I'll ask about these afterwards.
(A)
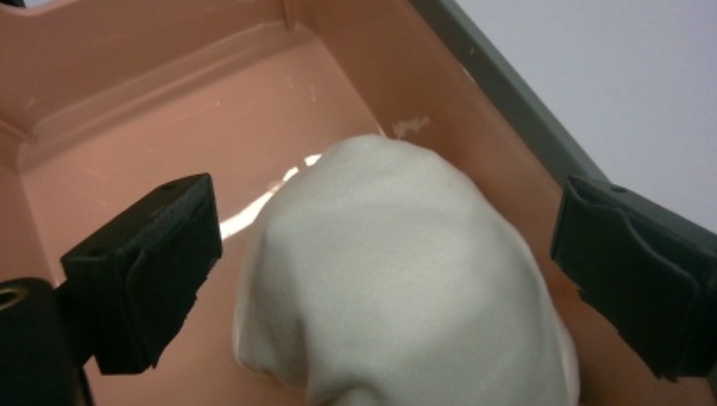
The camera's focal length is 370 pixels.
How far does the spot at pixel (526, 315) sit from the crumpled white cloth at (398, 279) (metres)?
It's about 0.033 m.
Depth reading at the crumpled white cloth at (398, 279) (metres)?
0.085 m.
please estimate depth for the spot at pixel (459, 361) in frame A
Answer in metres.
About 0.078 m from the camera.
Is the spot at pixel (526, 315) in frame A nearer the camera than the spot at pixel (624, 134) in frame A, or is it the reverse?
That would be the spot at pixel (526, 315) in frame A.
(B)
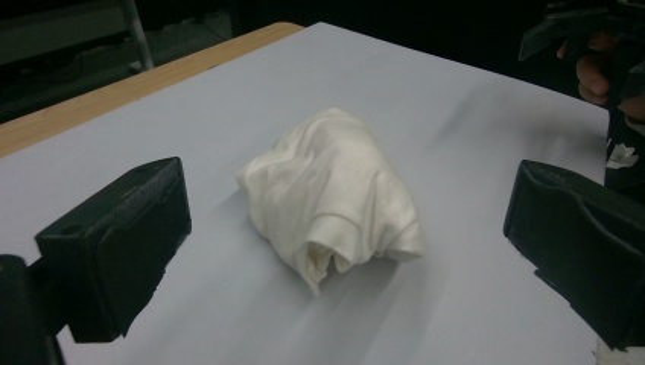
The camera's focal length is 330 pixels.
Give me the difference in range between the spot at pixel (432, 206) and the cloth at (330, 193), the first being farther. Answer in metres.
Close to 0.111 m.
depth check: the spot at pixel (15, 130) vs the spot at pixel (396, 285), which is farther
Looks like the spot at pixel (15, 130).
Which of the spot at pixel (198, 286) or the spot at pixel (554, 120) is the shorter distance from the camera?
I'd say the spot at pixel (198, 286).
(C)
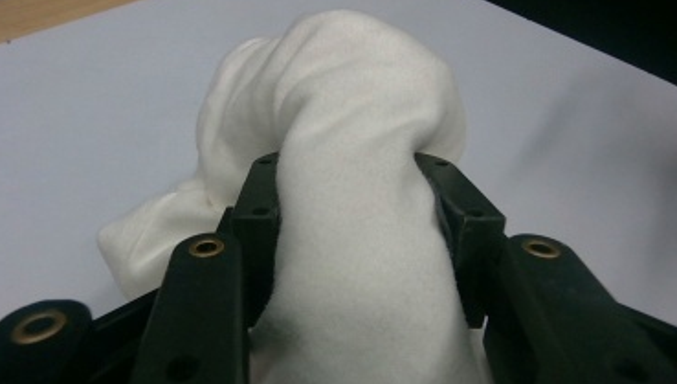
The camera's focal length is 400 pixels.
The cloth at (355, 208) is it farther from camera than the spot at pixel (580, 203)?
no
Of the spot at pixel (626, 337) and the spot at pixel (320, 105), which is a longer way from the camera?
The spot at pixel (320, 105) is further.
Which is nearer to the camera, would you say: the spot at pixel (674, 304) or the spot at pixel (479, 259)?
The spot at pixel (479, 259) is closest.
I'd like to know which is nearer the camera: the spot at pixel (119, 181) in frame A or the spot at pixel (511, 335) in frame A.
The spot at pixel (511, 335) in frame A is closest.
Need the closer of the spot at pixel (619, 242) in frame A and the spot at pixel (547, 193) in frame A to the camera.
I'd say the spot at pixel (619, 242) in frame A.
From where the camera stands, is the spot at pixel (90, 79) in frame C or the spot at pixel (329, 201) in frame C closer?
Closer: the spot at pixel (329, 201) in frame C
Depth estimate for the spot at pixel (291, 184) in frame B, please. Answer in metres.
Roughly 0.234 m from the viewpoint.
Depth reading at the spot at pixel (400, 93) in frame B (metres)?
0.460 m, roughly.
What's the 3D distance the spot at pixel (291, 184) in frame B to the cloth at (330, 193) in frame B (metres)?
That's roughly 0.042 m.
